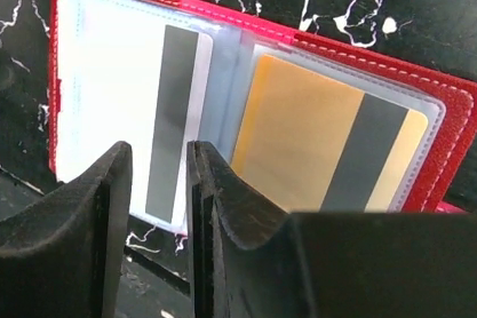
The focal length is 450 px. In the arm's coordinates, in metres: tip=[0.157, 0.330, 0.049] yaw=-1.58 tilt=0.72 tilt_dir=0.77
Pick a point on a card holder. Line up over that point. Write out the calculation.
Card holder: pixel (331, 125)
Going straight down, the gripper lands at: (191, 123)
Offset right in the picture ≈ 0.049 m
Offset up in the picture ≈ 0.011 m
Picture right, in the arm's axes = (cos(yaw), sin(yaw)) = (cos(-1.58), sin(-1.58)) = (-0.009, -1.000)
Picture up, in the arm's axes = (-sin(yaw), cos(yaw)) = (1.000, -0.009)
Move = offset right × picture right + offset up × picture up = 0.049 × (-0.009, -1.000) + 0.011 × (1.000, -0.009) = (0.011, -0.049) m
New position = tip + move = (0.157, 0.330) + (0.011, -0.049) = (0.168, 0.281) m
Distance to move = √(0.011² + (-0.049)²) = 0.050 m
Lined up before moving (within 0.02 m)? 0.050 ≥ 0.02, so no
